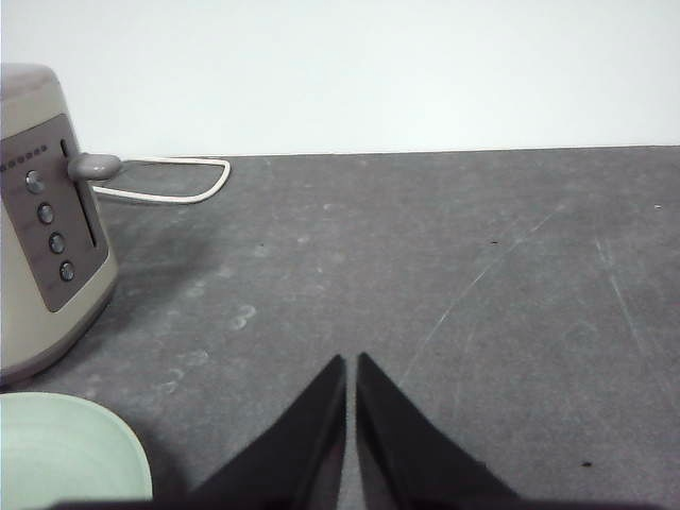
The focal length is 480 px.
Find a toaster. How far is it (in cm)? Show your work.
Pixel: (57, 262)
Edge pixels: (58, 83), (58, 357)
Apparent span = 357 - 83 = 274 px
Real span ~ 18.3 cm
Depth = focal length * real span / apparent span = 480 * 18.3 / 274 = 32.1 cm
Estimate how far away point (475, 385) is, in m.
0.302
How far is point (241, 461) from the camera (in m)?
0.075
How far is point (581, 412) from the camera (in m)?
0.281
